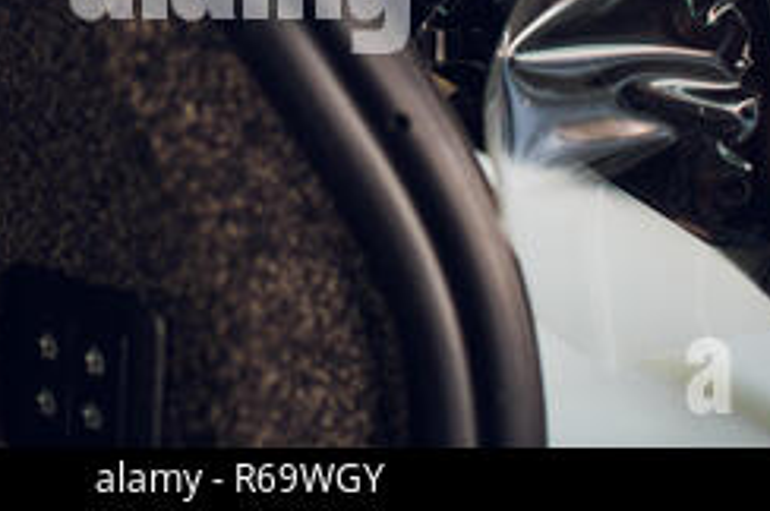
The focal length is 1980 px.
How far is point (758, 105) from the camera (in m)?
0.95
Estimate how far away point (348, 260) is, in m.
0.85
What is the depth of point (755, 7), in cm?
94.1
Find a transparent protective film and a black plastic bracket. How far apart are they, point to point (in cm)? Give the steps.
Transparent protective film: at (635, 146), depth ~ 96.5 cm
Black plastic bracket: at (77, 364), depth ~ 88.3 cm
Offset in the image plane ~ 28.1 cm
Depth offset = 96.5 - 88.3 = 8.2 cm
Distance = sqrt(offset in the image plane**2 + depth offset**2) = sqrt(28.1**2 + 8.2**2) = 29.3 cm
